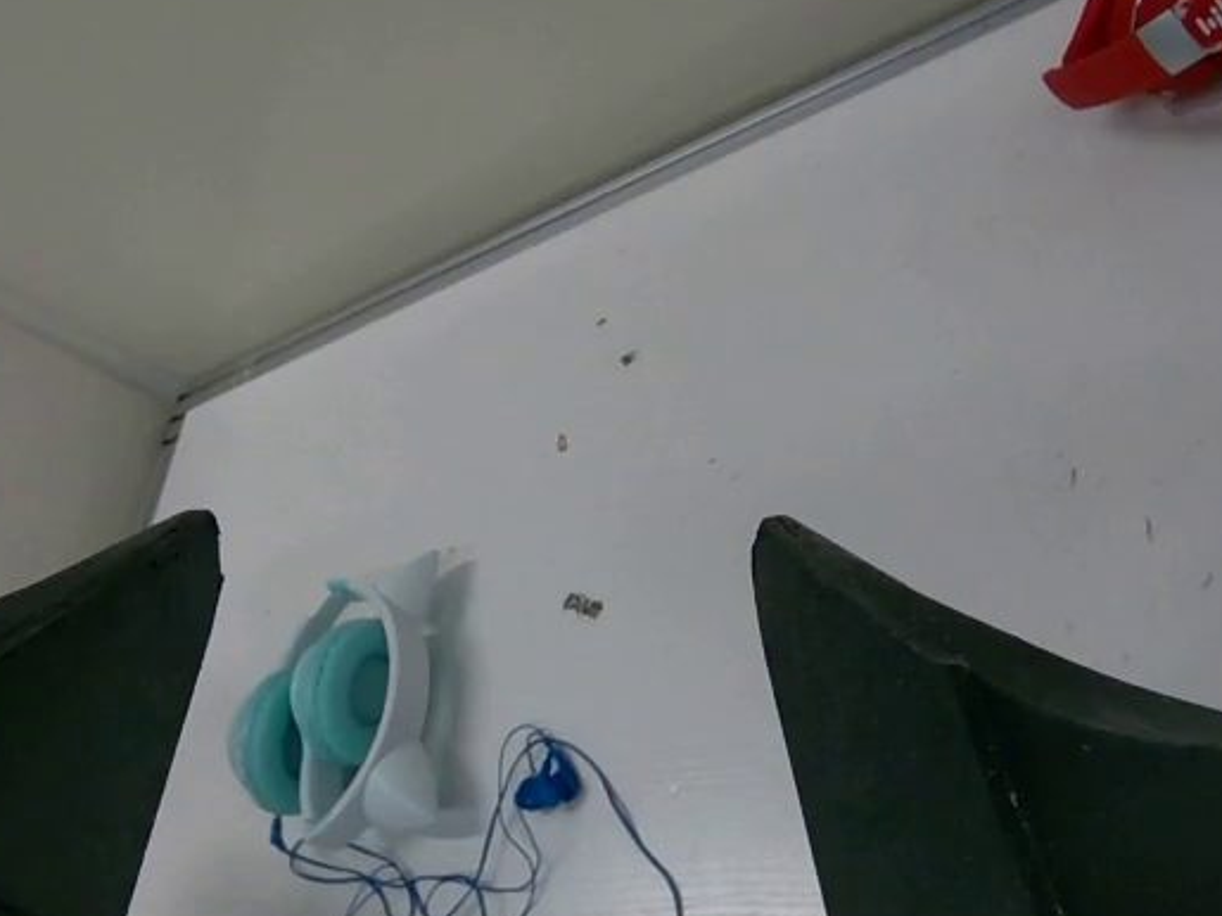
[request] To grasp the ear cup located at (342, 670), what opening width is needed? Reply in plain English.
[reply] I'd put it at 2.2 inches.
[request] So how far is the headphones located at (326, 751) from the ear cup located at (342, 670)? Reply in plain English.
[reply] Roughly 1.8 inches in a straight line.
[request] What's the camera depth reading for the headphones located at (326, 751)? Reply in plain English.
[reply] Somewhere near 21.3 inches.
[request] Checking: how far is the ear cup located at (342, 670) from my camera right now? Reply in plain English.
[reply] Looks like 21.9 inches.
